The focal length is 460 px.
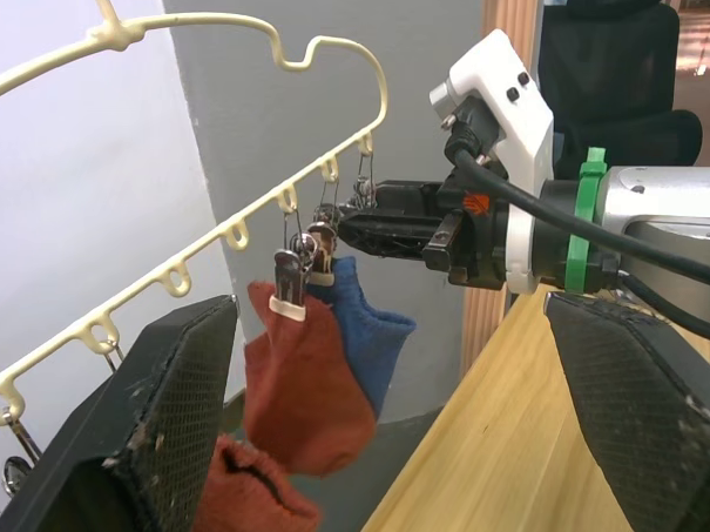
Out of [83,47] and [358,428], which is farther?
[358,428]

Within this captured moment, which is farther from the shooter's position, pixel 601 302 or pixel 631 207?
pixel 631 207

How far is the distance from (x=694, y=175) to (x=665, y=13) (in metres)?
0.99

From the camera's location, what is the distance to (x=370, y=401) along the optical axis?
11.16 inches

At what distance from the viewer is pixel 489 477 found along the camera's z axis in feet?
1.16

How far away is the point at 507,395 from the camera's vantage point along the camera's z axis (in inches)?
16.71

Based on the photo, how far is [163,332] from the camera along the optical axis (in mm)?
78

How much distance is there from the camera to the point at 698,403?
0.195 ft

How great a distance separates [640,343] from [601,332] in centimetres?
1.1

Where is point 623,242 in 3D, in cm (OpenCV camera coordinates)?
(8.6, -0.8, 14.5)

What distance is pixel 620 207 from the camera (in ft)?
0.57

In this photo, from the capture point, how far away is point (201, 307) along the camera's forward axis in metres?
0.09

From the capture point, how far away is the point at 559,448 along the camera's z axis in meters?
0.37

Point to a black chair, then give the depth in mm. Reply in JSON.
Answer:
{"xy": [617, 58], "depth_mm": 928}

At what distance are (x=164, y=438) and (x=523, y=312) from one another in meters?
0.52

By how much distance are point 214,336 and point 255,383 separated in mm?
181

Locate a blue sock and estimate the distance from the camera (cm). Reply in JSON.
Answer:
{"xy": [365, 335], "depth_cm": 24.8}

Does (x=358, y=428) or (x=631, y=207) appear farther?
(x=358, y=428)

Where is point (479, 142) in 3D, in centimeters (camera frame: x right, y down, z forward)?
(4.6, -4.6, 17.0)
